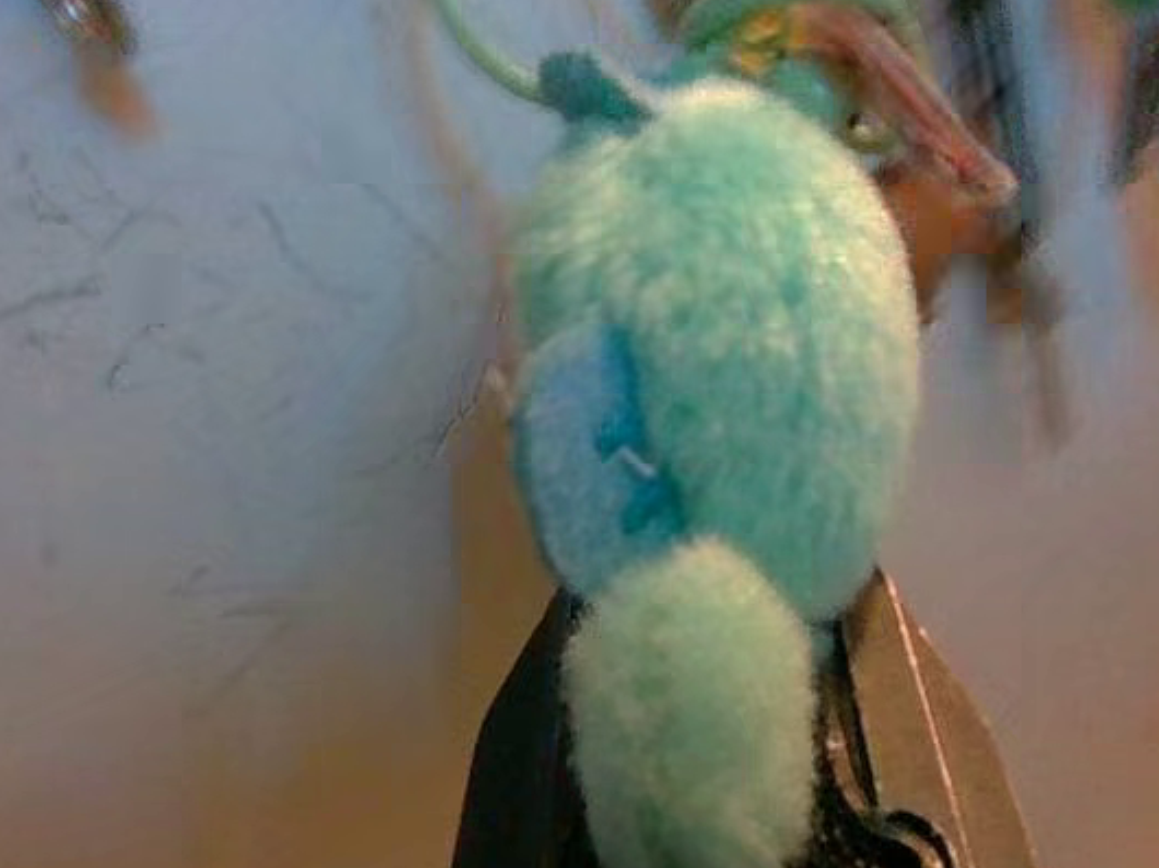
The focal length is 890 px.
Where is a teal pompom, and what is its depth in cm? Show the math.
Position in the image: (692, 689)
Edges: (576, 734), (810, 734)
Size in the image = 810 - 576 = 234 px
Real size ~ 1.7 cm
Depth = focal length * real size / size in the image = 890 * 1.7 / 234 = 6.5 cm
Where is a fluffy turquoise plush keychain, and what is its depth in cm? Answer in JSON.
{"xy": [716, 407], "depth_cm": 6.6}
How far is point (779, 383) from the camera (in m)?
0.067
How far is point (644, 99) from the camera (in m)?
0.077
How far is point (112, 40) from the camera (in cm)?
8.8
